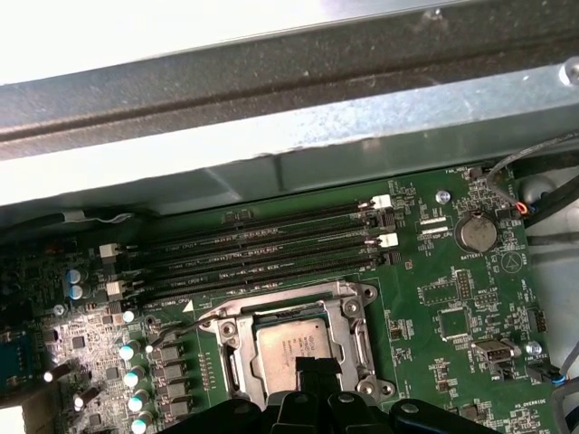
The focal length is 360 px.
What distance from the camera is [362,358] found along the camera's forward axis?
197 mm

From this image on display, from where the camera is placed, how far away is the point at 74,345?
0.203 m

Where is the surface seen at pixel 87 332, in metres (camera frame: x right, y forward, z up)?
(-0.116, 0.204, -0.064)

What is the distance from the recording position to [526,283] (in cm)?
20.5

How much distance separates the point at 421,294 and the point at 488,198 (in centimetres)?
6.8

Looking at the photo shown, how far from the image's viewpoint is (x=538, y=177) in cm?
22.0

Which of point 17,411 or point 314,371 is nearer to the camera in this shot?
point 314,371

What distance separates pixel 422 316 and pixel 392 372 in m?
0.036

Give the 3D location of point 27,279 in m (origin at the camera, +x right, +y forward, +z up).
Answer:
(-0.152, 0.205, -0.034)

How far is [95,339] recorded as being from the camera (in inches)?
8.02

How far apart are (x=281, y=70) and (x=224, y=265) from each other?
0.523 ft

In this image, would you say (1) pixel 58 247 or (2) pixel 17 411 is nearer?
(2) pixel 17 411

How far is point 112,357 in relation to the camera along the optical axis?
0.668ft

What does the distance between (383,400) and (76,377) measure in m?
0.176

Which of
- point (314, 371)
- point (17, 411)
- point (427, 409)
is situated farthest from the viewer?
point (17, 411)

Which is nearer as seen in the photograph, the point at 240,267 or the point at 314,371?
the point at 314,371

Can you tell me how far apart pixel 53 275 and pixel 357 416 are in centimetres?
19.0

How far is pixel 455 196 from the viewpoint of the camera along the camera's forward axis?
0.676ft

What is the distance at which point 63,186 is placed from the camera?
58mm

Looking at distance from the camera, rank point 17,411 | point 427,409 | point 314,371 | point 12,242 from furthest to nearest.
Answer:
1. point 12,242
2. point 17,411
3. point 314,371
4. point 427,409

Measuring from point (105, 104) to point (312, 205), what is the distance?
155mm

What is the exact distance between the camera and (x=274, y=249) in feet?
0.667

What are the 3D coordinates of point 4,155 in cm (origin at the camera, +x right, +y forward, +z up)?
(-4.6, 5.7, 1.1)
